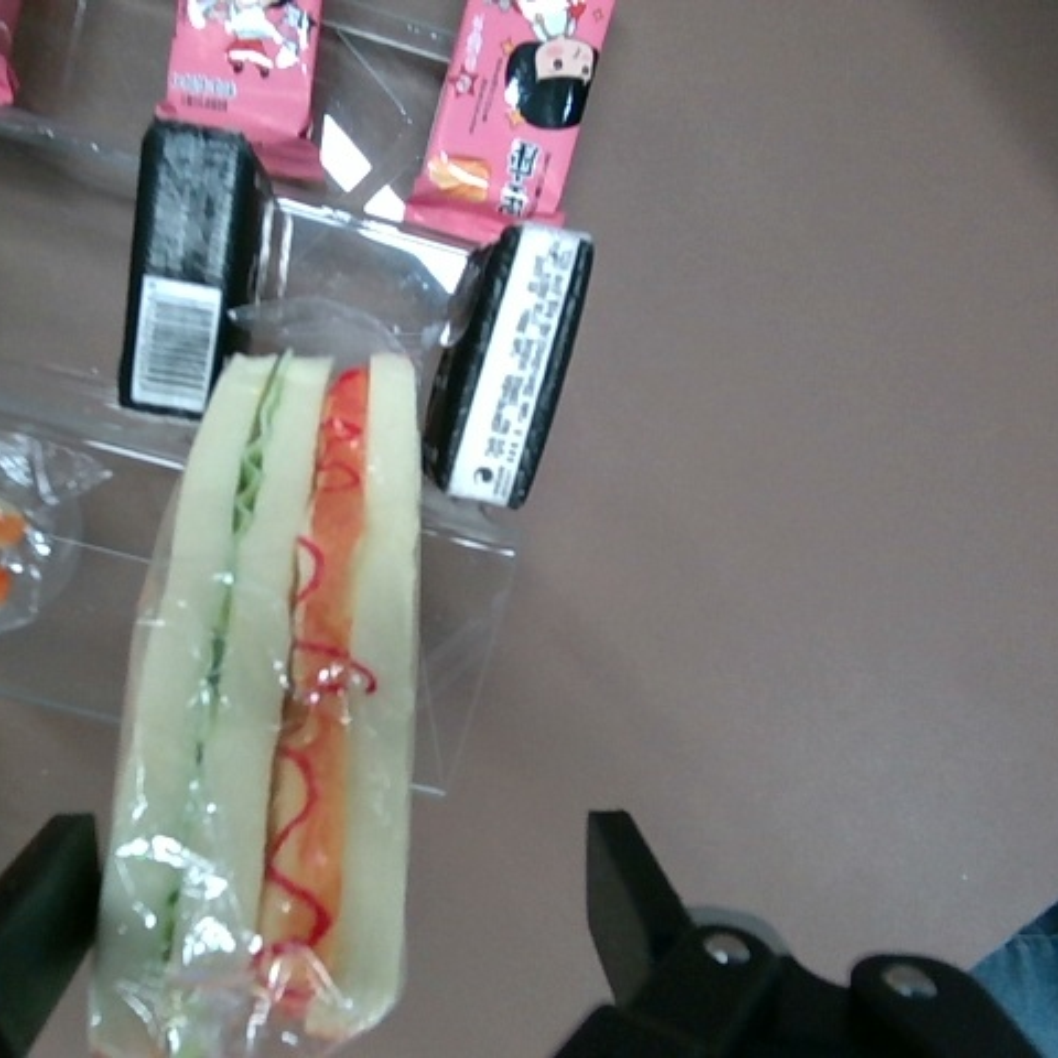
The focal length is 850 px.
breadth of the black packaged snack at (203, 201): 3 cm.
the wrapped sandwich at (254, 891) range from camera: 14 cm.
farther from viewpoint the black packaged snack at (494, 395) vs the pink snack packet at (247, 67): The pink snack packet.
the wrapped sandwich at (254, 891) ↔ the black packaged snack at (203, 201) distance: 16 cm.
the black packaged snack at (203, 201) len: 7 cm.
